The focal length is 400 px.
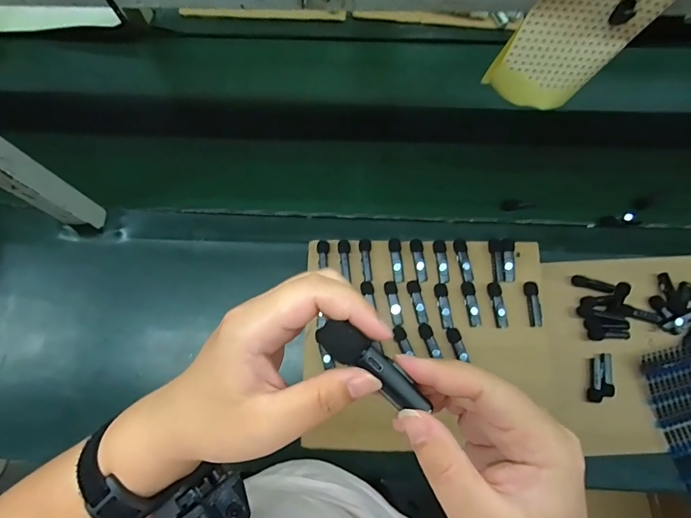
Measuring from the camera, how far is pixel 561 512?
0.165 m

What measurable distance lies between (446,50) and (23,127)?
0.788 meters

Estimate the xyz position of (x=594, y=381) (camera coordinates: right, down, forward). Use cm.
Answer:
(37.6, 18.5, 59.8)

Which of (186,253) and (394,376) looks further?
(186,253)

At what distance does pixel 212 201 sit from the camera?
744mm

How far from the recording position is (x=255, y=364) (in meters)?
0.183

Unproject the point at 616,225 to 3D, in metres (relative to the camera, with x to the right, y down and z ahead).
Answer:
(0.467, -0.058, 0.683)

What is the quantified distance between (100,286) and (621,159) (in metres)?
0.913

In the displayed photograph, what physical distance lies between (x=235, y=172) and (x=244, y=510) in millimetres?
616

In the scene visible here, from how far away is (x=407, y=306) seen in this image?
576 mm

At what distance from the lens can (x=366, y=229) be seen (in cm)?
70.0

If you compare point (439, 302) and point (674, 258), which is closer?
point (439, 302)

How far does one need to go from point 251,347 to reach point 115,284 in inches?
24.00

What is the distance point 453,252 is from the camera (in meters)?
0.592

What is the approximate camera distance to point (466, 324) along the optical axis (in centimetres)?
57.1

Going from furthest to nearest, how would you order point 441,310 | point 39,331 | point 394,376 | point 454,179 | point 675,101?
point 675,101, point 454,179, point 39,331, point 441,310, point 394,376

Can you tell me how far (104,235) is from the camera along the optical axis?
676mm

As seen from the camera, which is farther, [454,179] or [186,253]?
[454,179]

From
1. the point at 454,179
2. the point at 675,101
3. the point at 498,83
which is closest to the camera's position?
the point at 498,83

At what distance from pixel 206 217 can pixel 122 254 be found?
0.154 m

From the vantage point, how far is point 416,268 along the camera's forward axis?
1.929ft

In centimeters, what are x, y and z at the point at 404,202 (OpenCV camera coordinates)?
(12.3, -11.9, 82.6)

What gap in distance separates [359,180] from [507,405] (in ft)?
2.218
